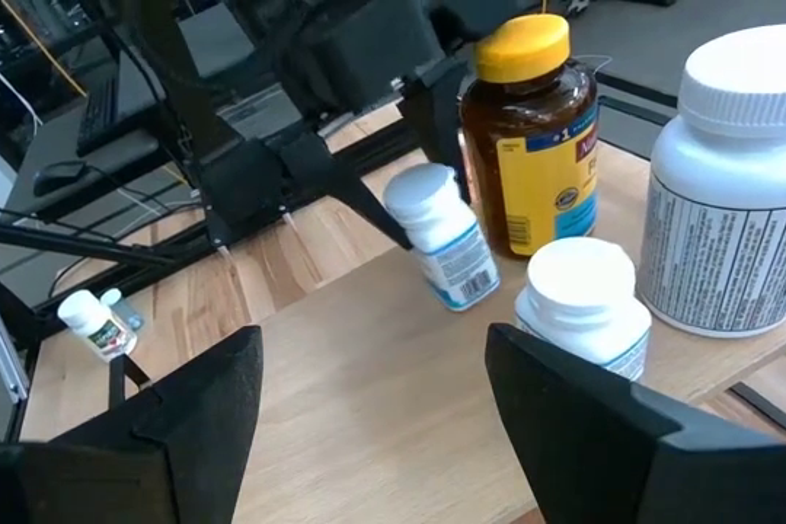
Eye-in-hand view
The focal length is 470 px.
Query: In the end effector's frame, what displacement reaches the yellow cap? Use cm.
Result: Right 7.9 centimeters, up 7.2 centimeters, forward 15.2 centimeters
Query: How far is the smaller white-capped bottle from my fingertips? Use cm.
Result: 10.9 centimeters
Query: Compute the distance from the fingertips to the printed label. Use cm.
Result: 17.7 centimeters
